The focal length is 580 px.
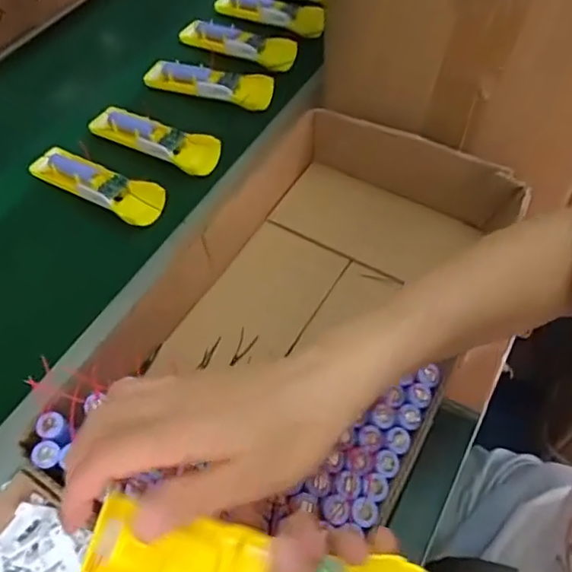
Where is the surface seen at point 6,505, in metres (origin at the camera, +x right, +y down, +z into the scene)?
(-0.188, 0.148, 0.391)

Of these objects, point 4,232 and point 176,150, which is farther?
point 4,232

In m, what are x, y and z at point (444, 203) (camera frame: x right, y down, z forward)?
(0.157, -0.082, 0.574)

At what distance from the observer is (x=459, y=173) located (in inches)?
21.18

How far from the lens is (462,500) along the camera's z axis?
0.567 m

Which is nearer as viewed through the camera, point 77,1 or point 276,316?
point 276,316

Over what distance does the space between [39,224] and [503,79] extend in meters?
0.590

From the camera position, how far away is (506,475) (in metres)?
0.568

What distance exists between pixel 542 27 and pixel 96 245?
59.4cm

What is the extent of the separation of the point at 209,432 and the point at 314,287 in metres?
0.314

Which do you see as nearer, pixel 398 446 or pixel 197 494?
pixel 197 494

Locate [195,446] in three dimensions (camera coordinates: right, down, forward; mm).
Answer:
(-43, 77, 279)

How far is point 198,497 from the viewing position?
0.276 m

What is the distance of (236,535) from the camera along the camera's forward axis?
29.6 cm

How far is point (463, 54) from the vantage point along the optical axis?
0.500 metres

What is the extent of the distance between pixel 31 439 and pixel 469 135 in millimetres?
441

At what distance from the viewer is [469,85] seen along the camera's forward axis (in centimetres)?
51.9

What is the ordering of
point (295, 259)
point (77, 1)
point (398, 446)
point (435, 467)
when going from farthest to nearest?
point (77, 1) → point (295, 259) → point (435, 467) → point (398, 446)

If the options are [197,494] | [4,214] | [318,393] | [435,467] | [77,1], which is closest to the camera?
[197,494]

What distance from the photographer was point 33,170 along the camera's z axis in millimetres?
636

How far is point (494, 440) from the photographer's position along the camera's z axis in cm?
92.1

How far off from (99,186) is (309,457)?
1.387ft
